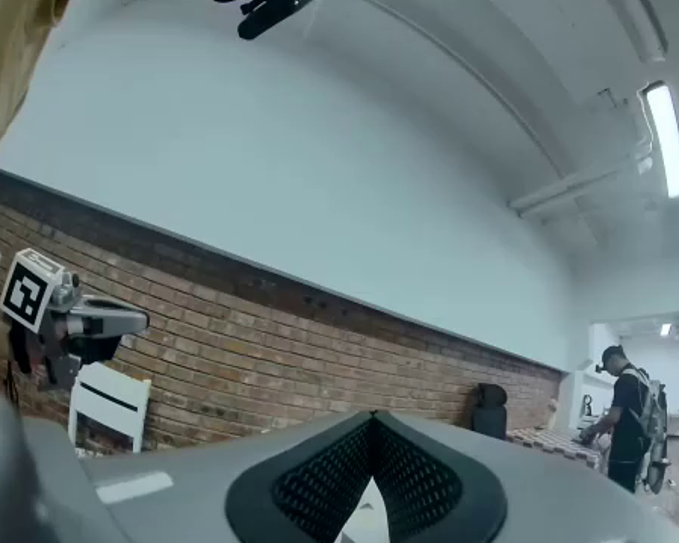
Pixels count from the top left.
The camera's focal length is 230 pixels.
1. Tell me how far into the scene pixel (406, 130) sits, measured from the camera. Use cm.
140.4
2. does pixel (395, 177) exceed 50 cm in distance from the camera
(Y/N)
Y
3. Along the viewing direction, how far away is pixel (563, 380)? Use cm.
182.3
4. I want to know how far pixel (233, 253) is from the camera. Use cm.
90.4
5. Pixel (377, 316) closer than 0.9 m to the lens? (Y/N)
N
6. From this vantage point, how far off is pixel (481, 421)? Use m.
1.097
